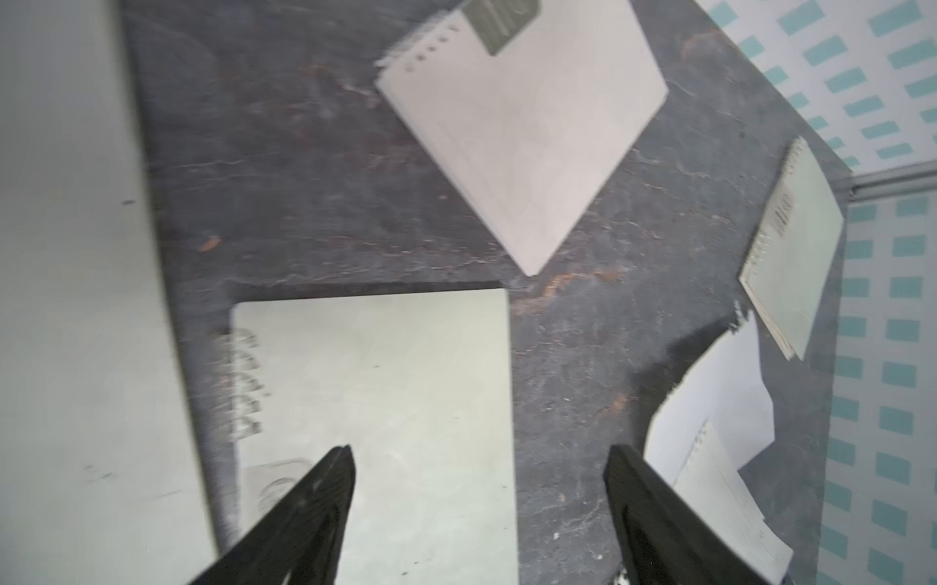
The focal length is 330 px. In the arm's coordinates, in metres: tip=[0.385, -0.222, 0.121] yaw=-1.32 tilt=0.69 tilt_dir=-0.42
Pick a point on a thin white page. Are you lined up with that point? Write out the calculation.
Thin white page: at (382, 374)
Going straight down, the gripper lands at: (389, 387)
Offset right in the image ≈ -0.004 m
Offset up in the image ≈ 0.007 m
Image right, in the arm's axes = (cos(yaw), sin(yaw)) = (cos(-1.32), sin(-1.32)) = (0.248, -0.969)
Image up, in the arm's axes = (-sin(yaw), cos(yaw)) = (0.969, 0.248)
Move = offset right × image right + offset up × image up = -0.004 × (0.248, -0.969) + 0.007 × (0.969, 0.248) = (0.006, 0.006) m
New position = tip + move = (0.385, -0.222) + (0.006, 0.006) = (0.391, -0.216) m
Distance to move = √(0.006² + 0.006²) = 0.008 m
Lined up (within 0.02 m)? 0.008 < 0.02, so yes
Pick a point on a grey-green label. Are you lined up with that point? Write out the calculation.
Grey-green label: at (499, 19)
Going straight down, the gripper lands at: (389, 387)
Offset right in the image ≈ 0.068 m
Offset up in the image ≈ 0.222 m
Image right, in the arm's axes = (cos(yaw), sin(yaw)) = (cos(-1.32), sin(-1.32)) = (0.248, -0.969)
Image up, in the arm's axes = (-sin(yaw), cos(yaw)) = (0.969, 0.248)
Move = offset right × image right + offset up × image up = 0.068 × (0.248, -0.969) + 0.222 × (0.969, 0.248) = (0.232, -0.011) m
New position = tip + move = (0.385, -0.222) + (0.232, -0.011) = (0.617, -0.233) m
Distance to move = √(0.232² + (-0.011)²) = 0.232 m
Lined up (within 0.02 m)? 0.232 ≥ 0.02, so no
